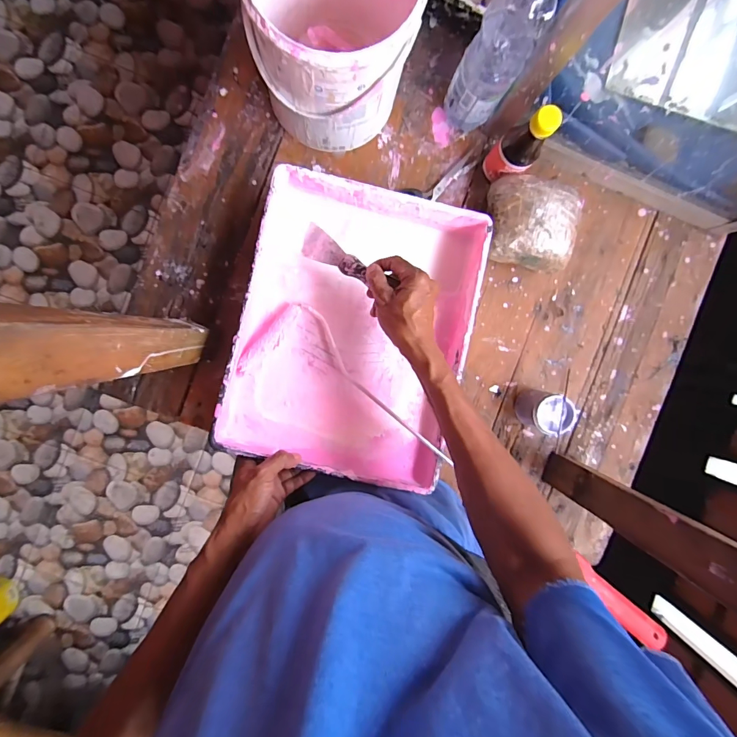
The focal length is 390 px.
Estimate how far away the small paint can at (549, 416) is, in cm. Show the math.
Edges: (513, 407), (577, 419)
True span ≈ 9.4 cm
Span in pixels = √((577 - 513)² + (419 - 407)²) = 65 px
Distance = focal length × true span / span in pixels = 390 × 9.4 / 65 = 56.4 cm
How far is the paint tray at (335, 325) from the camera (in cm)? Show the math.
Edges: (387, 190), (319, 472)
True span ≈ 37.2 cm
Span in pixels = √((387 - 319)² + (472 - 190)²) = 290 px
Distance = focal length × true span / span in pixels = 390 × 37.2 / 290 = 50.0 cm
